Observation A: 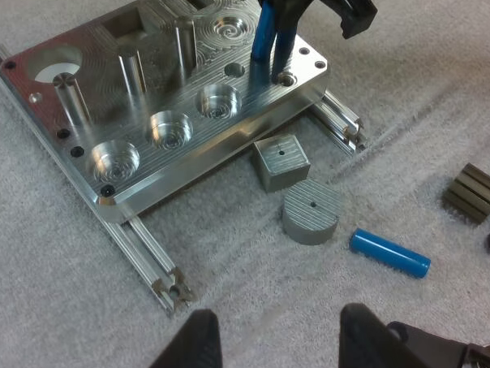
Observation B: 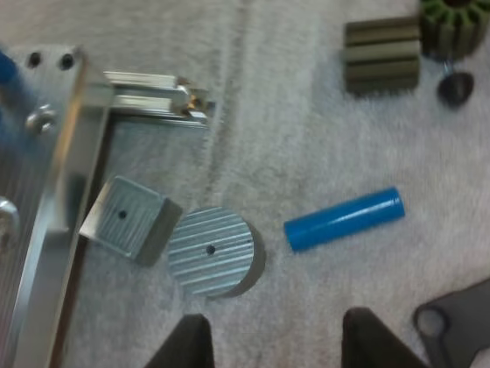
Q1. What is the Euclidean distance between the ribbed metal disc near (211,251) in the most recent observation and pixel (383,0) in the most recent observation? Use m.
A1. ~0.181 meters

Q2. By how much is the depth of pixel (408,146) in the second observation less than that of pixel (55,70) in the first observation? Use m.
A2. 0.147 meters

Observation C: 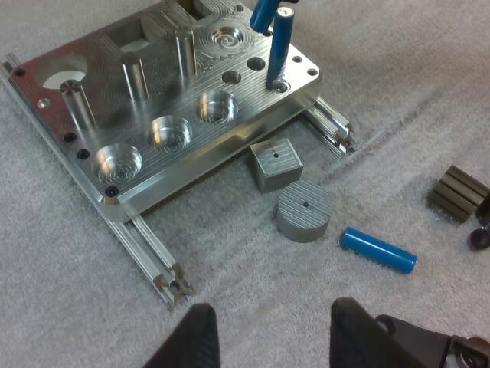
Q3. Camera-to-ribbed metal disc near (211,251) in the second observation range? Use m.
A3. ~0.274 meters

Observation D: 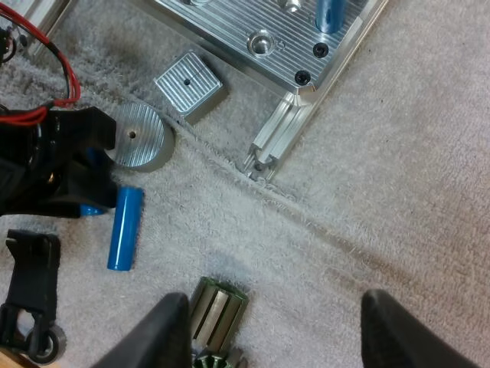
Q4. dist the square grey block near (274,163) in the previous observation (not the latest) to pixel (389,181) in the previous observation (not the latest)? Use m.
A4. ~0.115 meters

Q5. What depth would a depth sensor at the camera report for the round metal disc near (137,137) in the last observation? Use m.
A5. ~0.348 meters

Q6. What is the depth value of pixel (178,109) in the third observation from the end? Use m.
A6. ~0.315 meters

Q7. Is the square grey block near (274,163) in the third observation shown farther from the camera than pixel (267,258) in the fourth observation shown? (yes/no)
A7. yes

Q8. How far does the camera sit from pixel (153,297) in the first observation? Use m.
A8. ~0.378 meters

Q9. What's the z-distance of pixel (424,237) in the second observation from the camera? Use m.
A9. ~0.278 meters

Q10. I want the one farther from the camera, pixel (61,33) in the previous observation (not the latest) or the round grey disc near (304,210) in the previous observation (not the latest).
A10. pixel (61,33) in the previous observation (not the latest)

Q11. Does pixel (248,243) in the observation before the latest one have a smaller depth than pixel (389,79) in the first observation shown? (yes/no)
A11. yes

